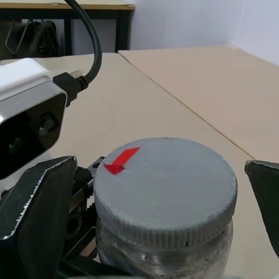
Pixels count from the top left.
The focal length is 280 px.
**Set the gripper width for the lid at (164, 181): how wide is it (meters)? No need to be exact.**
Approximately 0.04 m.

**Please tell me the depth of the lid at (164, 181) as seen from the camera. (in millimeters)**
Approximately 85 mm.

